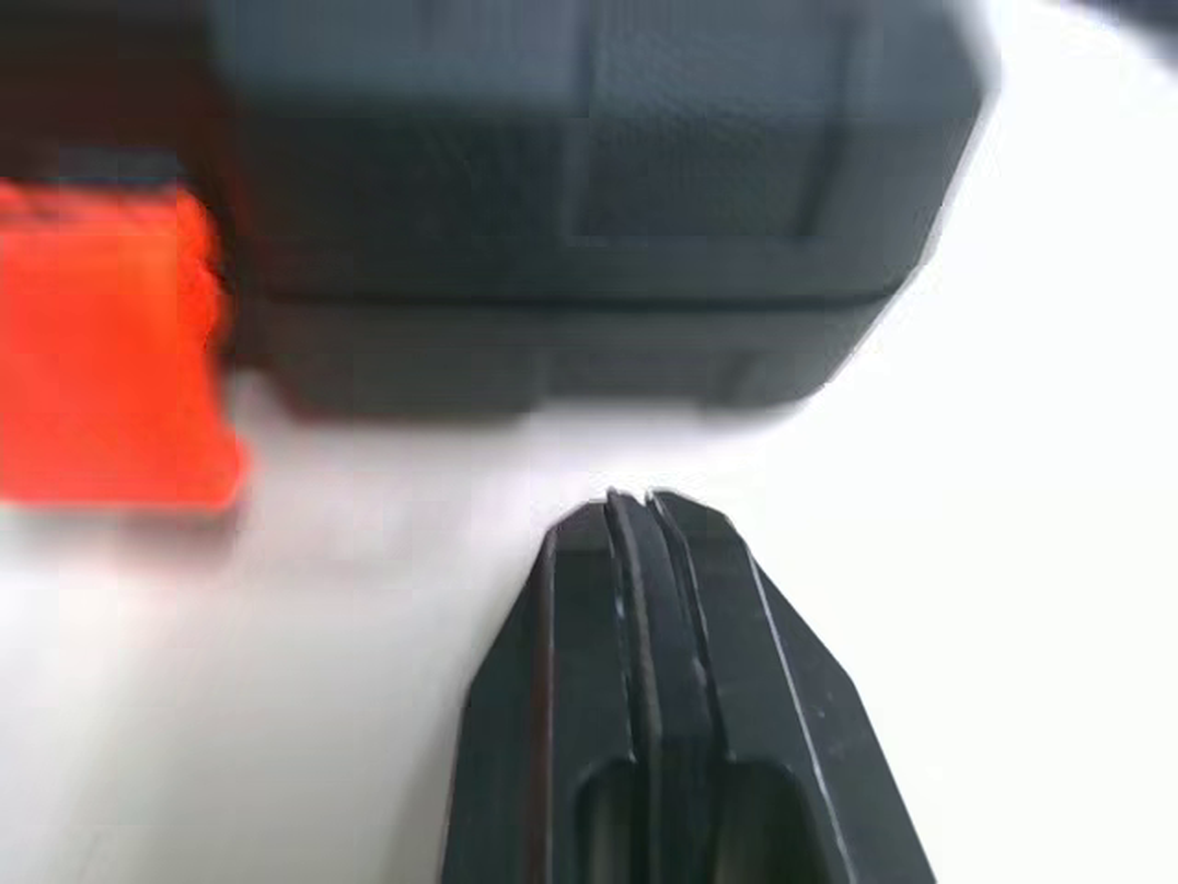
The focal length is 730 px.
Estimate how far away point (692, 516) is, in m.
0.077
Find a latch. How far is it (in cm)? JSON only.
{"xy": [111, 348], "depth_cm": 6.7}
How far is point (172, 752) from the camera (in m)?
0.081
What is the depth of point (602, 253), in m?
0.079
